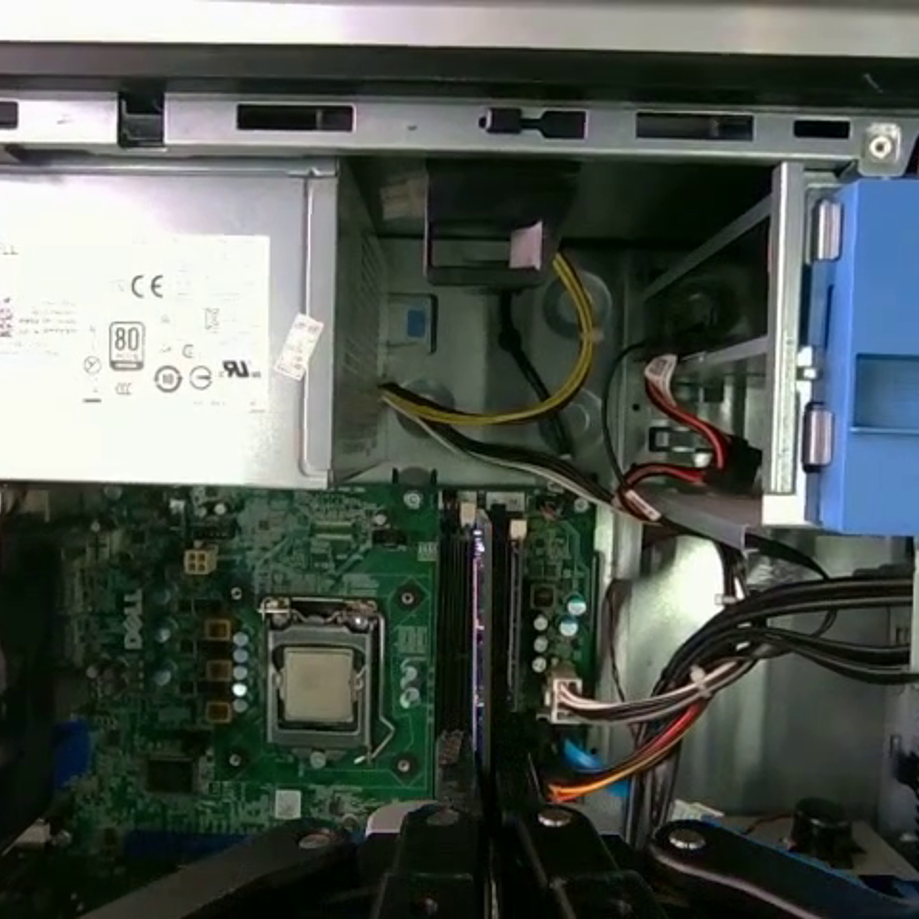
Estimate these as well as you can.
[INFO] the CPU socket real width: 45 millimeters
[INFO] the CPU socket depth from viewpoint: 328 millimeters
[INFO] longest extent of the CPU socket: 64 millimeters
